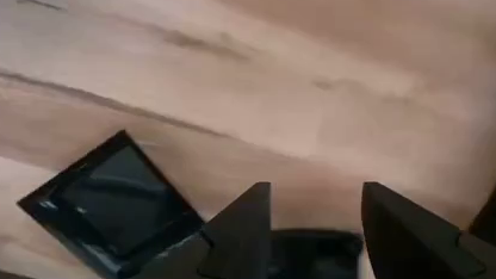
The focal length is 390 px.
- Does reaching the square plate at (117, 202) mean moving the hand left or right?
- left
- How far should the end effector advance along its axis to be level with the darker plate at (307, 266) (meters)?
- 0.074 m
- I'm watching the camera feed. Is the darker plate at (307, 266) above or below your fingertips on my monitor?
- below
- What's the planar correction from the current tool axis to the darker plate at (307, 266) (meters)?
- 0.001 m right and 0.087 m down
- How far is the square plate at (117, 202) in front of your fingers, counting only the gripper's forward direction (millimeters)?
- 66 mm
